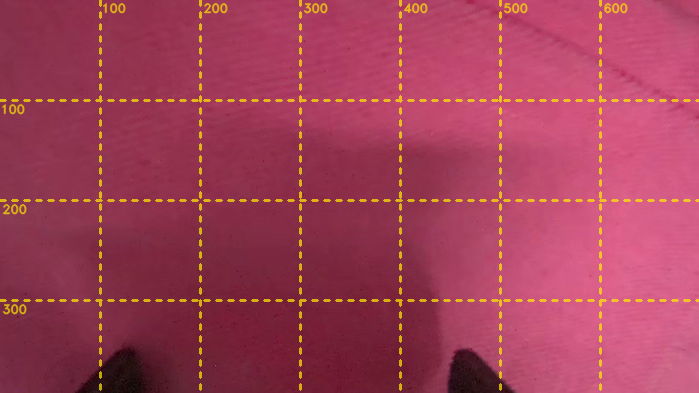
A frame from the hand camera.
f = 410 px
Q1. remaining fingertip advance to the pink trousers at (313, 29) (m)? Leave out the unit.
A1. 0.020

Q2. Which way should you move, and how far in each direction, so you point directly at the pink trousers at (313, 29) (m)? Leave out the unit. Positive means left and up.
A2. [-0.003, 0.069]

